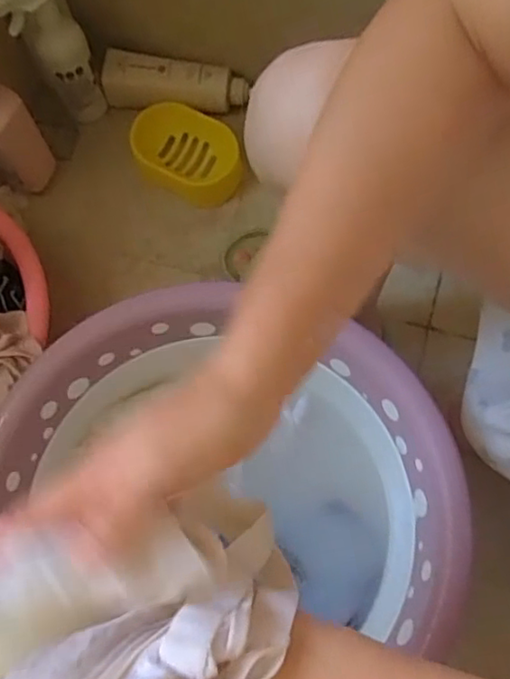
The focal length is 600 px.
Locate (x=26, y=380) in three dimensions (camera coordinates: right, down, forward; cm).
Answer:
(-24.5, 4.7, 63.9)

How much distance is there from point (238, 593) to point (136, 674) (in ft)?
0.198

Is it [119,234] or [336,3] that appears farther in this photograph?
[119,234]

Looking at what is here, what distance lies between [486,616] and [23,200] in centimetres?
87.2

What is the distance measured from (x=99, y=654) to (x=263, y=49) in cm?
85.7

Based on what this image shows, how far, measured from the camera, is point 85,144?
96.0 centimetres

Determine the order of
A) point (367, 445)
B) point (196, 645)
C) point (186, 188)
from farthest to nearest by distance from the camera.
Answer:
point (186, 188) > point (367, 445) > point (196, 645)

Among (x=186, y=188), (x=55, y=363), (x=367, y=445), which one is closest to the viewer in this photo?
(x=55, y=363)

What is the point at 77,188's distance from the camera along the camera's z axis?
0.946m

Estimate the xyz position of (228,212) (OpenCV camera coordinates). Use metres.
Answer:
(-0.040, -0.185, 0.910)

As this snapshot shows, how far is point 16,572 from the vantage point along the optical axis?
0.242m

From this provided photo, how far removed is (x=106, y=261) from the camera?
0.920 m

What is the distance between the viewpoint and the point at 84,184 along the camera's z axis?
946mm

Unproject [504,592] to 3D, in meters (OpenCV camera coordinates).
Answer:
(0.312, 0.320, 0.728)

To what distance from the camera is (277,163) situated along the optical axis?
0.401 metres

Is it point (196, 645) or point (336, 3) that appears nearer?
point (196, 645)

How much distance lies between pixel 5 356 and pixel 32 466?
0.428ft

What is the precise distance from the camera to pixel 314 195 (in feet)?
0.940

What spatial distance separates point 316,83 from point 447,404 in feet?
1.771

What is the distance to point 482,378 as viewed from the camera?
2.292 feet

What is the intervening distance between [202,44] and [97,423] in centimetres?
57.2

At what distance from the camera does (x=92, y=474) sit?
264mm

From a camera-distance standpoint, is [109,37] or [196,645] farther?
[109,37]
